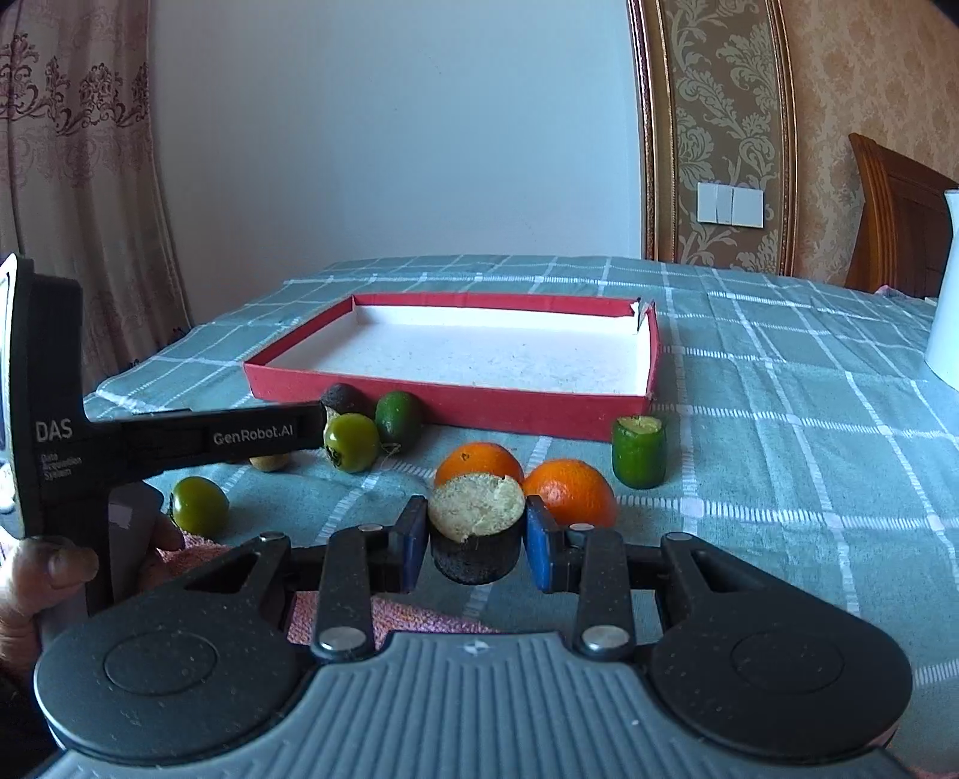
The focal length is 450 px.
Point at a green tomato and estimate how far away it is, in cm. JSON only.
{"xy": [351, 439], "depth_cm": 25.8}
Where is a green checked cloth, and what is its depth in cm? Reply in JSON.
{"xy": [814, 431], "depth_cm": 25.8}
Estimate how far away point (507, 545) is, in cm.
12.2
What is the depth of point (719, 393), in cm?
31.3
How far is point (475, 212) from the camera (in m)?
0.959
